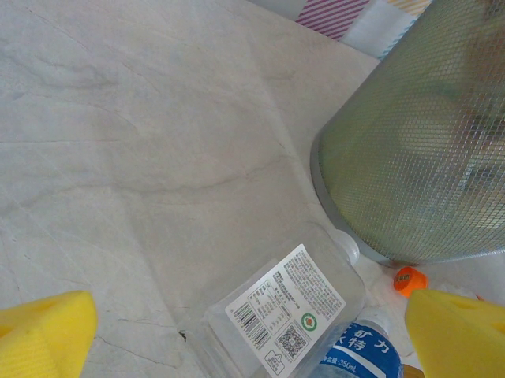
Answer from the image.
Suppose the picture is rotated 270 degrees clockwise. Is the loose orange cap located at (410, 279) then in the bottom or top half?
Top.
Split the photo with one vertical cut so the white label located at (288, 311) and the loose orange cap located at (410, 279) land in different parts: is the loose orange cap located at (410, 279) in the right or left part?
Right.
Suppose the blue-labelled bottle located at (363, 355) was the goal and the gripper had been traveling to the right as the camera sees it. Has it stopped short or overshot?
Stopped short.
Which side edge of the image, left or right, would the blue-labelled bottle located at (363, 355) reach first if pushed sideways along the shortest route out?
Right.
